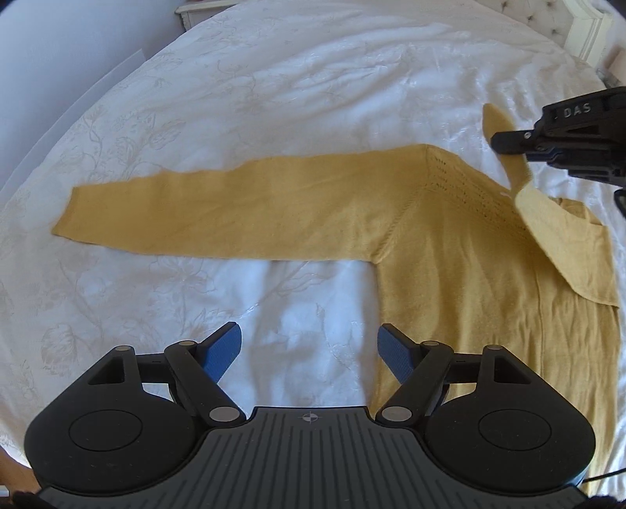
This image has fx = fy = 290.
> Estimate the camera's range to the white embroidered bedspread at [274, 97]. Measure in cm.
39.5cm
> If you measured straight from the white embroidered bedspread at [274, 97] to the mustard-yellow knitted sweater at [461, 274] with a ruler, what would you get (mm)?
360mm
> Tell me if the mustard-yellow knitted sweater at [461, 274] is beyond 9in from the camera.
yes
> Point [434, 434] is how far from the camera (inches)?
2.0in
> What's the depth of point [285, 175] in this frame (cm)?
32.2cm
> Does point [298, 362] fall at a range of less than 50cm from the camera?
yes
